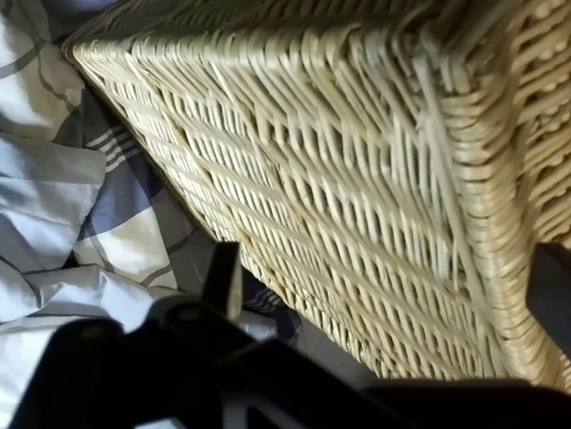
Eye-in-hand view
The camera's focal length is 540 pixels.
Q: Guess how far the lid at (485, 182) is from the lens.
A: 19.8 cm
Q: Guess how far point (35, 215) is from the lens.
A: 52.3 cm
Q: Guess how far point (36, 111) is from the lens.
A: 51.0 cm
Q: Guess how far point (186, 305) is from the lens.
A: 11.8 cm
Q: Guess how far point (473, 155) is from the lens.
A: 19.2 cm
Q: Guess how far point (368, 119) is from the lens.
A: 24.6 cm
